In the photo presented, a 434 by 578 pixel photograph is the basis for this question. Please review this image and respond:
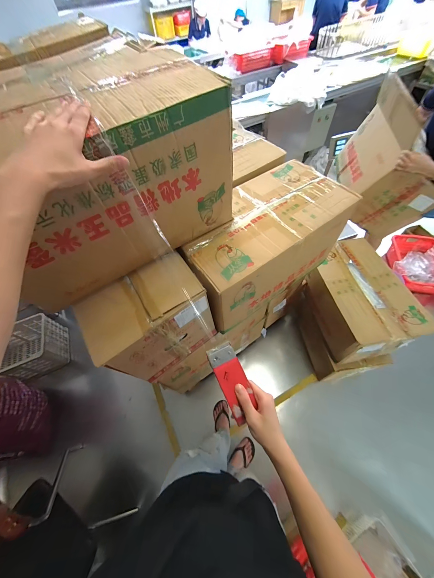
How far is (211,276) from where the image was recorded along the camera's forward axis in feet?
1.91

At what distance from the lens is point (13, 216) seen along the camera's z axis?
0.26m

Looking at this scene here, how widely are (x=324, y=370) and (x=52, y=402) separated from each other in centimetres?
212.3

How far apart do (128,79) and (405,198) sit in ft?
4.68

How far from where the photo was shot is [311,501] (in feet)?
1.18

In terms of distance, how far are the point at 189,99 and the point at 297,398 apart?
1801 mm

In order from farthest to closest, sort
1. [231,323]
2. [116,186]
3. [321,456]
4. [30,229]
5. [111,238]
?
[321,456] > [231,323] > [111,238] > [116,186] > [30,229]

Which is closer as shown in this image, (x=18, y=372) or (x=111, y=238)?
(x=111, y=238)

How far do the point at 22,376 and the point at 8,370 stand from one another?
0.10 m

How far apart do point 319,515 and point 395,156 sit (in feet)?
4.82

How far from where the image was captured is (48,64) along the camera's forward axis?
689 mm

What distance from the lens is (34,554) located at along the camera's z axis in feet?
2.55

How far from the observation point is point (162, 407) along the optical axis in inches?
59.01

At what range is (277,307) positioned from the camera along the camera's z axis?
4.492ft

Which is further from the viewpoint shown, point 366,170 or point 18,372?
point 18,372

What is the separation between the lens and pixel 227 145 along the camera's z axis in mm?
495

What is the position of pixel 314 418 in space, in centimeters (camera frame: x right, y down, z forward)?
(68.2, 90.0, 148.8)

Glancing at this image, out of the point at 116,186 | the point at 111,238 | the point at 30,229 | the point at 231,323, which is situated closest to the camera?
the point at 30,229

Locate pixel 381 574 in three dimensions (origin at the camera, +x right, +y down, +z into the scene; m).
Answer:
(0.825, 1.431, 1.071)

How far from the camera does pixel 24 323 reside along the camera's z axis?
164.1cm

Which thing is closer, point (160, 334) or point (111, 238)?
point (111, 238)

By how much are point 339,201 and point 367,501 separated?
1637 millimetres

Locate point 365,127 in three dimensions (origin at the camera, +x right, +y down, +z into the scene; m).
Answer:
(0.964, -1.049, 1.385)
